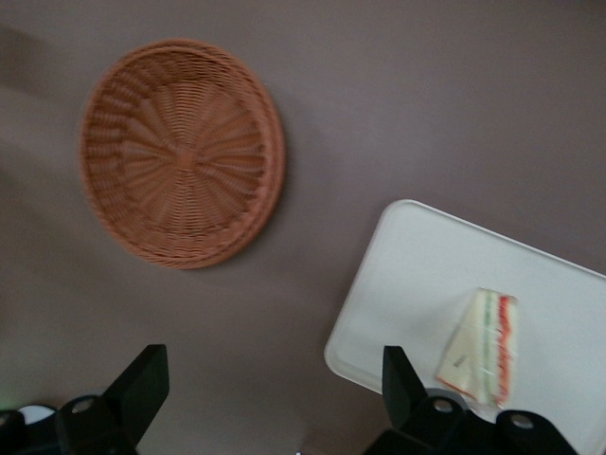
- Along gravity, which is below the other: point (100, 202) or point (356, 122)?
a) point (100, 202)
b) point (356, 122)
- b) point (356, 122)
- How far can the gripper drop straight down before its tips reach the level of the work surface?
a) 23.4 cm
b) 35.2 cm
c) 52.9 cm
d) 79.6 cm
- b) 35.2 cm
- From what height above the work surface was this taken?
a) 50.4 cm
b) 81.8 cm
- a) 50.4 cm
